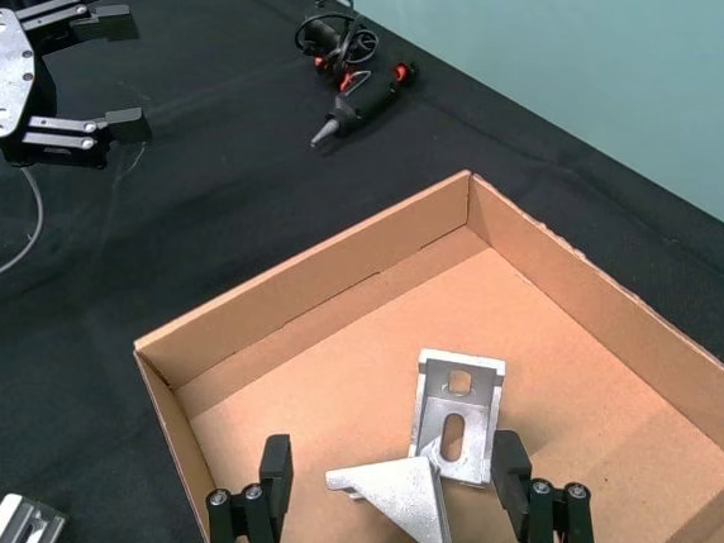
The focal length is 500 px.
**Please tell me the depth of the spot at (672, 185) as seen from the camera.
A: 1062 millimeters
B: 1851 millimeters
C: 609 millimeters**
C

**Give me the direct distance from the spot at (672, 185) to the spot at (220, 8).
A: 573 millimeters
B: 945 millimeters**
A

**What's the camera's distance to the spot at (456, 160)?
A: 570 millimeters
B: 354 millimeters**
B

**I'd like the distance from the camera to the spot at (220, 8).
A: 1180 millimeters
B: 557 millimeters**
B

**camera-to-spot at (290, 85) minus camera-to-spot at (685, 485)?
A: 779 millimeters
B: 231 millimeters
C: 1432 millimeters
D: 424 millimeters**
B

